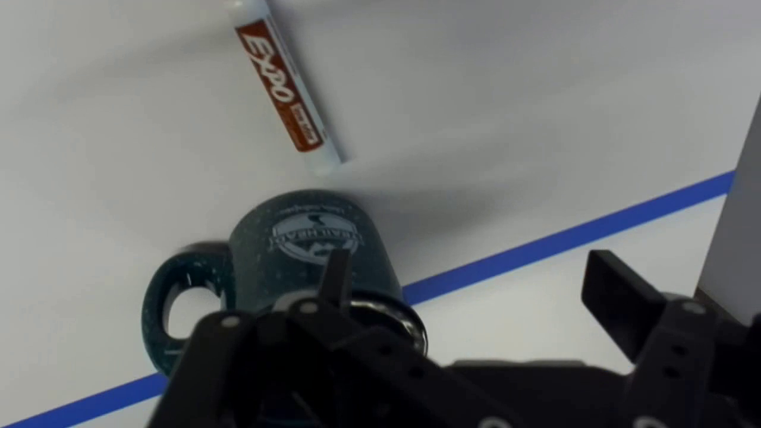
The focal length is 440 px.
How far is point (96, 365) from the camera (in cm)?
29.5
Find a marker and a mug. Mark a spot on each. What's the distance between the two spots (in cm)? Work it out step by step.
Marker: at (260, 37), depth ≈ 19.7 cm
Mug: at (268, 265), depth ≈ 20.3 cm
Gap in the image plane ≈ 10.4 cm
Depth gap = 20.3 - 19.7 = 0.6 cm
Distance = √(gap in the image plane² + depth gap²) = √(10.4² + 0.6²) = 10.4 cm
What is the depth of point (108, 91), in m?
0.200
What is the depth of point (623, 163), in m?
0.309
